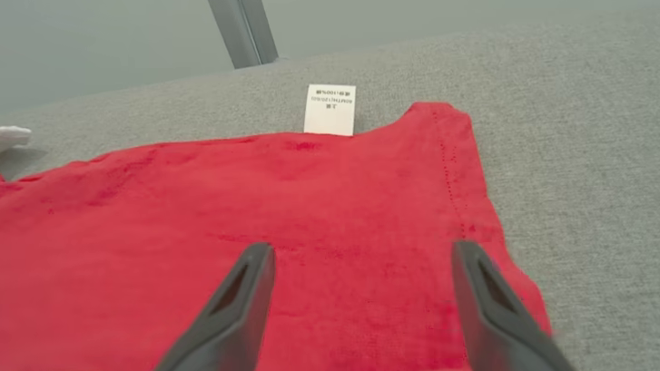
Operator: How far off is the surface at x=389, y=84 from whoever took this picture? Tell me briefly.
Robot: From where the picture was taken, the surface at x=389, y=84 is about 29.5 cm away.
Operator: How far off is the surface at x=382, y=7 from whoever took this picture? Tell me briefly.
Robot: From where the picture was taken, the surface at x=382, y=7 is about 64.9 cm away.
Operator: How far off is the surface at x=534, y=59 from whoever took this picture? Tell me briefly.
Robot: From where the picture was taken, the surface at x=534, y=59 is about 28.8 cm away.
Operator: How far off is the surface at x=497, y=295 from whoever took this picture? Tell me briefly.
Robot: From where the picture was taken, the surface at x=497, y=295 is about 8.8 cm away.
